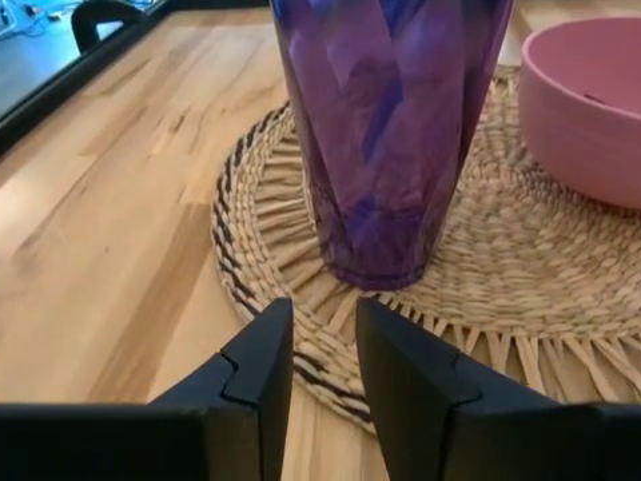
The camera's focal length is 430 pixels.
- What left/right and up/down correction puts the pink bowl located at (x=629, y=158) dead ahead of the jaws? Answer in a sentence.
- Lining the jaws up with the pink bowl requires a translation of 156 millimetres right and 24 millimetres up.
- What's the depth to the pink bowl? Answer in a sentence.
- The depth of the pink bowl is 208 millimetres.
